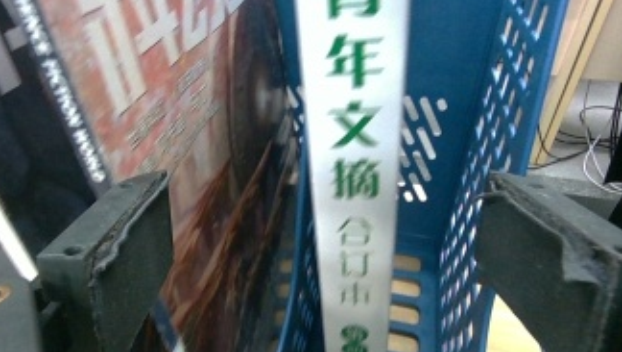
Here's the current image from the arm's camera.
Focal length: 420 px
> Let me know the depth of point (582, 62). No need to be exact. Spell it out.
one hundred twenty-eight centimetres
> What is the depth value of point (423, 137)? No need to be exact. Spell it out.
twenty-nine centimetres
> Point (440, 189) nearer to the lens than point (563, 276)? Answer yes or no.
no
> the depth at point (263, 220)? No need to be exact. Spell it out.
twenty-three centimetres
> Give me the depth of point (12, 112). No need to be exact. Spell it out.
eleven centimetres
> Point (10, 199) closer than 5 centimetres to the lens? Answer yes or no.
no
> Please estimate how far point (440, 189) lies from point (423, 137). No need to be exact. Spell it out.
four centimetres
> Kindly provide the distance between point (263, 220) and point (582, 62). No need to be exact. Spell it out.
one hundred thirty-nine centimetres
